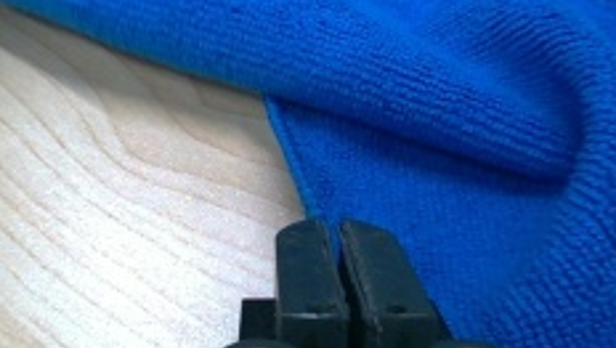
> Does the spot at pixel (216, 253) or the spot at pixel (359, 256) sit farther from the camera?
(A) the spot at pixel (359, 256)
(B) the spot at pixel (216, 253)
B
> distance the spot at pixel (365, 91) and the spot at pixel (343, 224)
(A) 3.9 cm
(B) 2.1 cm
A
> What's the z-distance of the spot at pixel (343, 224) from the camera?
(A) 10.1 cm
(B) 4.9 cm
(C) 2.4 cm
(D) 1.2 cm
A
> Check whether the distance from the camera to the spot at pixel (601, 320) is below 6 cm.
(A) No
(B) Yes
A
